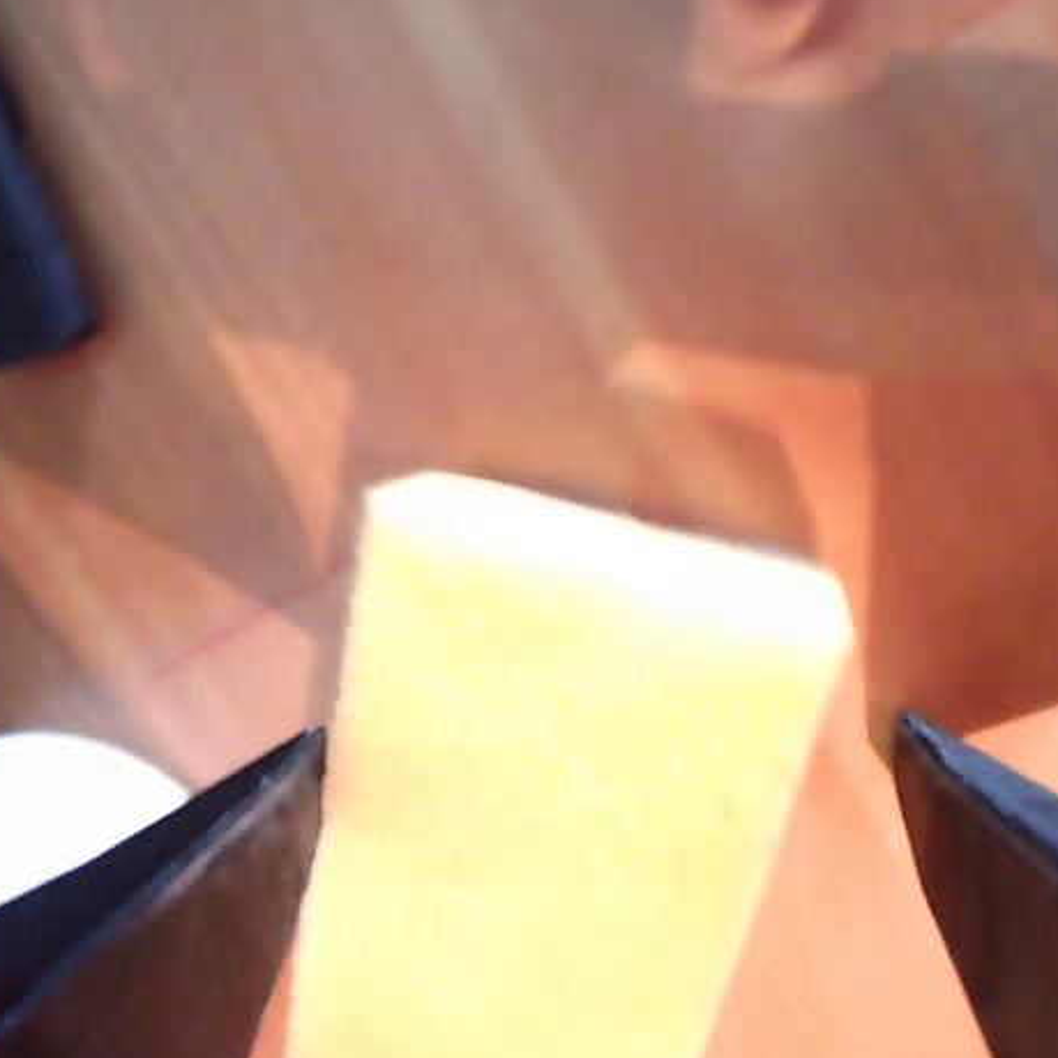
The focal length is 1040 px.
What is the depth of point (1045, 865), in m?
0.10
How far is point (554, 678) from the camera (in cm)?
11.7
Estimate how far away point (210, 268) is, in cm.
13.6
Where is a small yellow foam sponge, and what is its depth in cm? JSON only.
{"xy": [586, 690], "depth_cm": 11.6}
